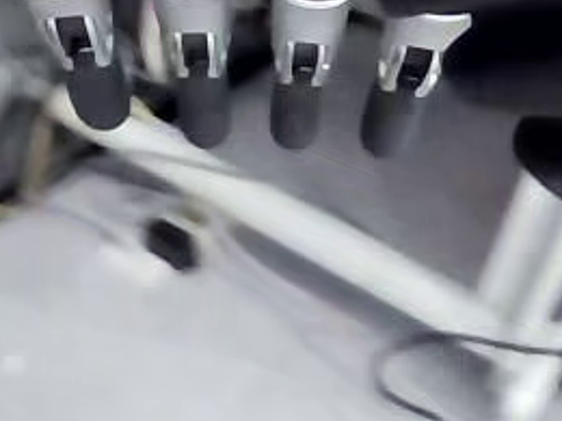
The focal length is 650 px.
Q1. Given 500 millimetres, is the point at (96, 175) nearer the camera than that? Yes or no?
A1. no

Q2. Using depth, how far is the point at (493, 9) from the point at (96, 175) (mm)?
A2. 854 millimetres

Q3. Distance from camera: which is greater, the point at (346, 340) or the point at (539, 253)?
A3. the point at (346, 340)

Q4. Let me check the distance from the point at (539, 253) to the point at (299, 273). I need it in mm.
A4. 290 millimetres

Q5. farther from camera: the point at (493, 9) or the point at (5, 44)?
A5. the point at (5, 44)

